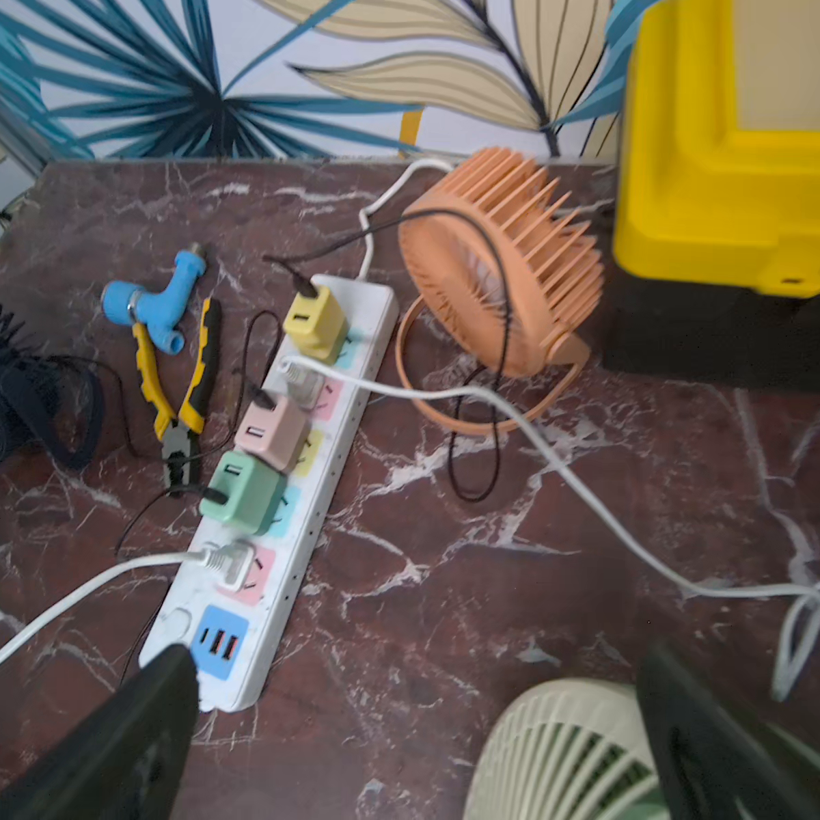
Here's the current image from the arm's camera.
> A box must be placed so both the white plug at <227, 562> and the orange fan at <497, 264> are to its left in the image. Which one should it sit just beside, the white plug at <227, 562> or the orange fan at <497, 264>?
the orange fan
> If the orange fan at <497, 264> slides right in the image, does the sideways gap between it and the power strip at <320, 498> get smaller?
no
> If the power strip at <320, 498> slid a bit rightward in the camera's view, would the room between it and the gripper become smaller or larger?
smaller
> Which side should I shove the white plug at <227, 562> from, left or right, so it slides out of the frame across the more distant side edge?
left
